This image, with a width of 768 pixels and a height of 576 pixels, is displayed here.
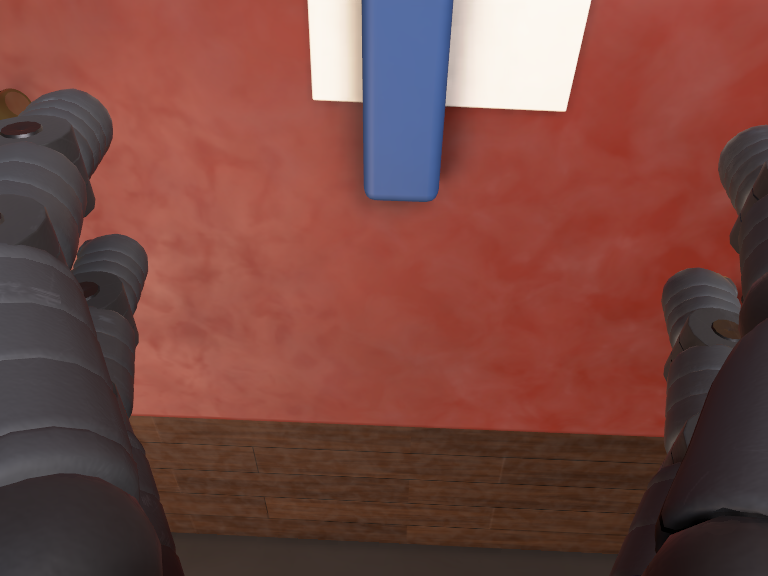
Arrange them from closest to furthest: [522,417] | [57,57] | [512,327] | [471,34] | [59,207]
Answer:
[59,207], [471,34], [57,57], [512,327], [522,417]

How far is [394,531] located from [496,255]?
6.188 ft

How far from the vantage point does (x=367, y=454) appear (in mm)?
1800

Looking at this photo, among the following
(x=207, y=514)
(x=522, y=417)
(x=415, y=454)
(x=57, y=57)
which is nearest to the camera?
(x=57, y=57)

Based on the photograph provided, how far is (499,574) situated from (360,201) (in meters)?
2.005

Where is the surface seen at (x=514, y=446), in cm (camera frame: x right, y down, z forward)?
(40.2, 48.9, 173.7)

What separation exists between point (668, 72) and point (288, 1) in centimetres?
22.9

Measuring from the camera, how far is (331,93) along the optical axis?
353 millimetres

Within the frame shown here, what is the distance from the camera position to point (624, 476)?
1.800 meters

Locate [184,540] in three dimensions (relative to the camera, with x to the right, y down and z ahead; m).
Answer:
(-0.754, 0.954, 2.130)

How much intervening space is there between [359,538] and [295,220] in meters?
1.965

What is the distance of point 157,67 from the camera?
1.155 feet

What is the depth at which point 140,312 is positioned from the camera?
477 millimetres

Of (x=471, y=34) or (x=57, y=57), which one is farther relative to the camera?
(x=57, y=57)

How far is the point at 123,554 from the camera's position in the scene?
0.147 ft

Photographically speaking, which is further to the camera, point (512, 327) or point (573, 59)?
point (512, 327)

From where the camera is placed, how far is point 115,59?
0.350 metres

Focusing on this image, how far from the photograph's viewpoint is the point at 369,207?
404 mm

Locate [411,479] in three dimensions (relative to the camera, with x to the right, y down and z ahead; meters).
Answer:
(0.091, 0.635, 1.869)

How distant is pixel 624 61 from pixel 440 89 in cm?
11.2

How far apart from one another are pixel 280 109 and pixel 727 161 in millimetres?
296

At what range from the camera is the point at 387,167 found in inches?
14.09

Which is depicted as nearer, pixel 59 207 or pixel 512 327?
pixel 59 207
